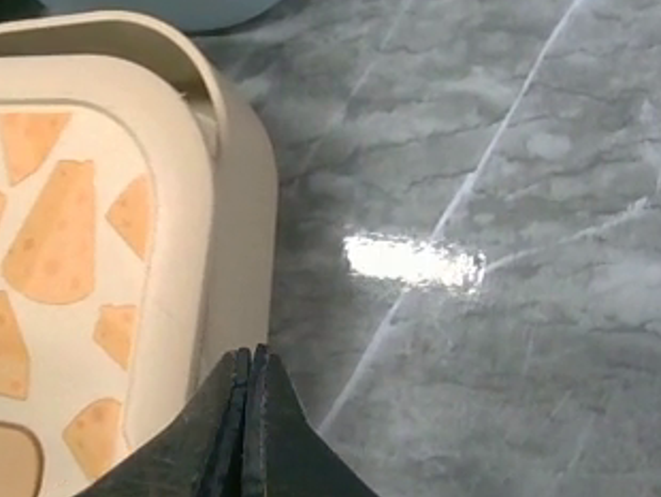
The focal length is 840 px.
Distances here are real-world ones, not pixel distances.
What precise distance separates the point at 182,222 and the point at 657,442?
115 mm

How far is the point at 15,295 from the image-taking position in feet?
0.594

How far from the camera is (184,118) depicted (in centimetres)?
17.8

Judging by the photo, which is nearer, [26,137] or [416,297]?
[26,137]

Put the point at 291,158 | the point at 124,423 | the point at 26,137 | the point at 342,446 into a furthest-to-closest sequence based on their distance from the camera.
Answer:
the point at 291,158 > the point at 342,446 > the point at 26,137 > the point at 124,423

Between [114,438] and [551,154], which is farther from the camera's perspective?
[551,154]

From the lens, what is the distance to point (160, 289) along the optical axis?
0.171 metres

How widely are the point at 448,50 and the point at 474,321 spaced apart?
72 mm

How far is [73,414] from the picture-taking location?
0.171 meters

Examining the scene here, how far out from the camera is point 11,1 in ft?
0.867

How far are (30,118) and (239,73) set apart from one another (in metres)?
0.070

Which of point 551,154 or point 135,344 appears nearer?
point 135,344

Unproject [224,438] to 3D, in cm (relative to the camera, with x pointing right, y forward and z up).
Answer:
(-1.3, 10.1, -2.3)

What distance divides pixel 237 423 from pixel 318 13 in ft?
0.515

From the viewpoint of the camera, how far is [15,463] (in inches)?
6.81

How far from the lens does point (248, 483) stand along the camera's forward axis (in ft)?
0.287

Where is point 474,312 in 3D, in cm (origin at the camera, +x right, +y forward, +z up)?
(3.5, 20.7, -1.6)

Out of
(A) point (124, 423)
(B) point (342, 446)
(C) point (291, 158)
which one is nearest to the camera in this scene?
(A) point (124, 423)

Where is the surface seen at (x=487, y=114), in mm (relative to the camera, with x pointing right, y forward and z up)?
(39, 216, 34)

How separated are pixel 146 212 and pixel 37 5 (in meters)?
0.124

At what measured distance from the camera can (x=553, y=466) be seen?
0.194m

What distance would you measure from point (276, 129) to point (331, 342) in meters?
0.062

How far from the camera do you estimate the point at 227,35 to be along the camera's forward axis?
244mm
